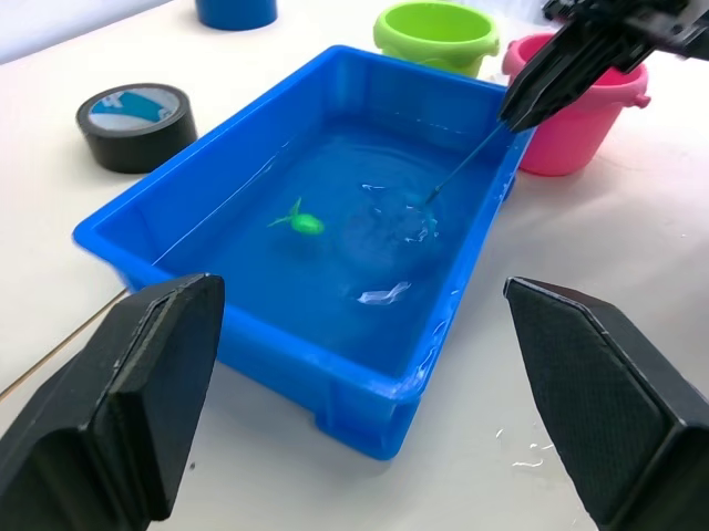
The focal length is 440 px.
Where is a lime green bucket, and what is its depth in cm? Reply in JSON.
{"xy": [407, 38], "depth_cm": 36.6}
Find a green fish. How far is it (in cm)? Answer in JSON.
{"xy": [306, 224], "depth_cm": 30.3}
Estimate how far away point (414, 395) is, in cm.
16.6
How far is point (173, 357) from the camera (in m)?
0.07
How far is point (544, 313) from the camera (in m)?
0.08
